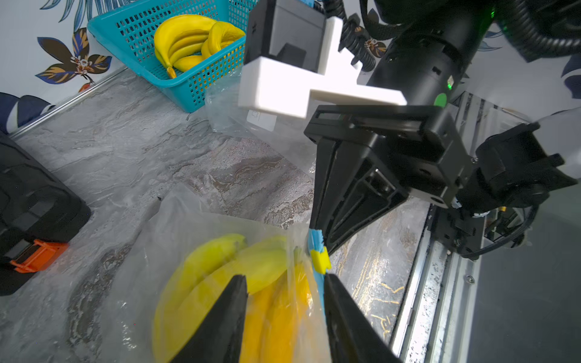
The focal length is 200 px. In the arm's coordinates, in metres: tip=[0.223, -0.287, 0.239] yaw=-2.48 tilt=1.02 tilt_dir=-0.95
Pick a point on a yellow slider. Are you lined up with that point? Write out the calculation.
Yellow slider: at (320, 259)
Going straight down, the gripper lands at: (275, 297)
Gap right in the image ~ 0.022 m
Gap up in the image ~ 0.016 m
Image right, in the arm's axes = (cos(yaw), sin(yaw)) = (cos(-2.48), sin(-2.48)) = (-0.789, -0.614)
Image up, in the arm's axes = (-sin(yaw), cos(yaw)) = (0.614, -0.789)
Move = gap right * image right + gap up * image up = 0.022 * (-0.789, -0.614) + 0.016 * (0.614, -0.789) = (-0.008, -0.026) m
Goal = tip + move = (0.223, -0.287) + (-0.008, -0.026) = (0.215, -0.313) m
Length of the move = sqrt((-0.008)**2 + (-0.026)**2) = 0.027 m
Lined up (within 0.02 m)? 0.027 >= 0.02, so no
